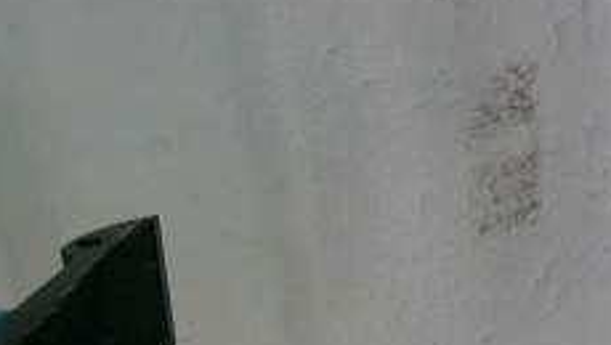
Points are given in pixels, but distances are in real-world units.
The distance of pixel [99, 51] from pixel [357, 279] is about 4.0 inches.
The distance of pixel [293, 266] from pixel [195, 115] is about 2.1 inches.
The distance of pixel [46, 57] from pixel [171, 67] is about 1.3 inches.
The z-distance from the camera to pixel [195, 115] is 6.9 inches.
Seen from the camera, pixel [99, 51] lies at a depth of 6.8 inches.
